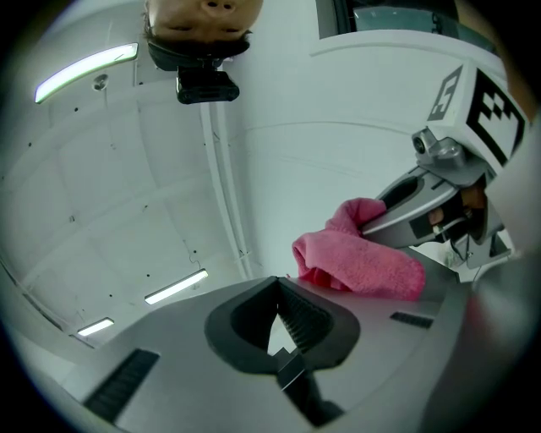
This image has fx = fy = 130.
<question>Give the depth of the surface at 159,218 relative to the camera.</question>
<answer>around 5 feet</answer>
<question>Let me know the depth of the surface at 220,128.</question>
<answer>around 4 feet</answer>
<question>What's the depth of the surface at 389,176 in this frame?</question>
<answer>around 2 feet</answer>
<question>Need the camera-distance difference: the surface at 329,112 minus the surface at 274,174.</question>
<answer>around -2 feet</answer>
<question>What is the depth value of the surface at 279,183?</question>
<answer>around 4 feet</answer>
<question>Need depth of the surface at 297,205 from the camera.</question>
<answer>around 4 feet</answer>
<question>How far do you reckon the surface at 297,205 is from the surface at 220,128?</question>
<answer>around 4 feet</answer>
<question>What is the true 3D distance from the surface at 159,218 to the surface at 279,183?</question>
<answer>around 6 feet</answer>
